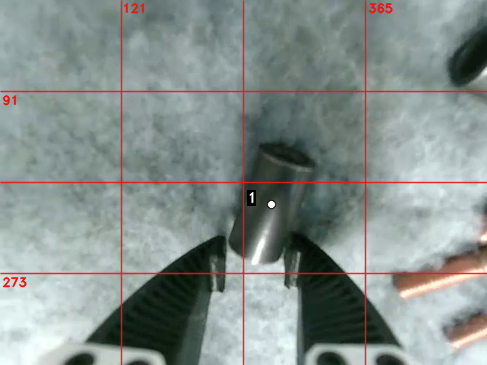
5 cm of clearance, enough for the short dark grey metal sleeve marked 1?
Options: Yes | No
Yes
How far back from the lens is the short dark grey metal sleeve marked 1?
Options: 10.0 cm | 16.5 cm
10.0 cm
